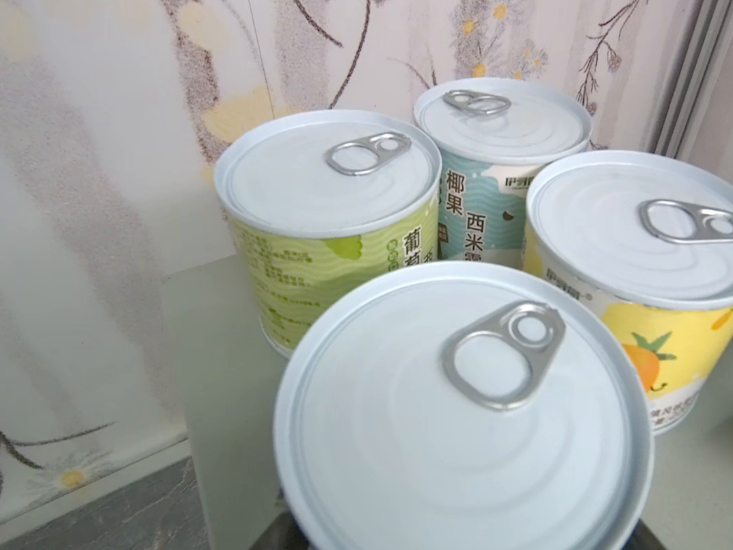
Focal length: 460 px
Operator: Report the depth value at pixel [582, 446].
Robot: ~8 centimeters.
Operator: Report the depth value at pixel [137, 384].
Robot: ~55 centimeters.
Operator: Report the depth value at pixel [649, 508].
Robot: ~13 centimeters.
Operator: Report the depth value at pixel [34, 319].
Robot: ~47 centimeters.
Operator: Report the depth value at pixel [615, 176].
Robot: ~15 centimeters.
Operator: Report the depth value at pixel [331, 499].
Robot: ~8 centimeters.
